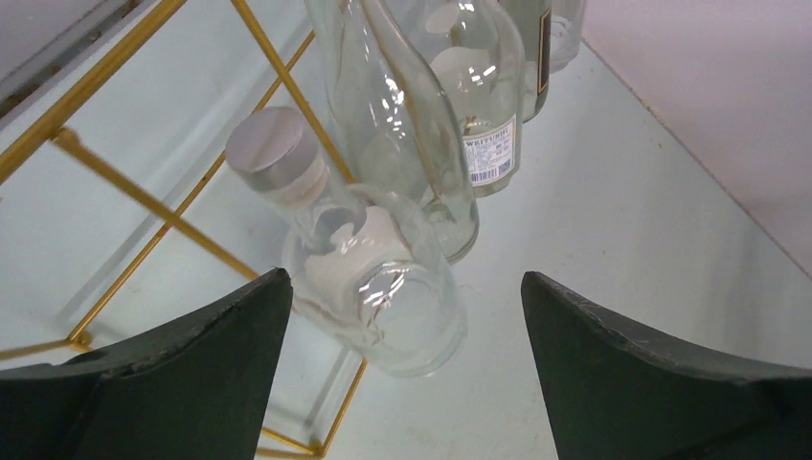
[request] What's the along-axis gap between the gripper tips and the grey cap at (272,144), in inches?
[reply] 1.5 in.
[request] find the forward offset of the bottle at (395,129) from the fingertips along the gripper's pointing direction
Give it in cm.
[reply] 12.5 cm.
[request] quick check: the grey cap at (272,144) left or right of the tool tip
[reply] Left.
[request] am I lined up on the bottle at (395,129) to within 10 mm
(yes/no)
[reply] No.
